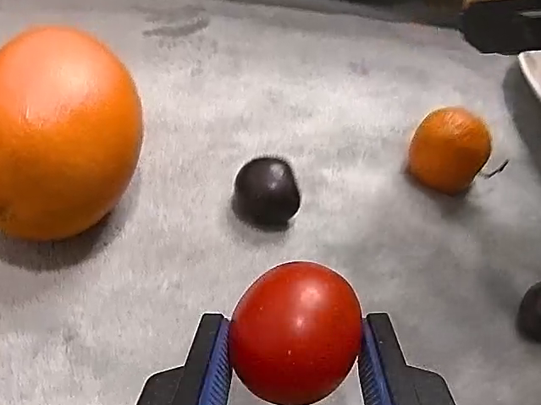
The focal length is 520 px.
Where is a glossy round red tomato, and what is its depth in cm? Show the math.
Position in the image: (298, 321)
Edge pixels: (229, 333), (361, 333)
Size in the image = 361 - 229 = 132 px
Actual size ≈ 2.8 cm
Depth = focal length · actual size / size in the image = 520 · 2.8 / 132 = 11.0 cm
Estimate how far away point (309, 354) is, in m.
0.10
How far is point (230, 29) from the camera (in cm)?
26.9
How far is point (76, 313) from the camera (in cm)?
15.0
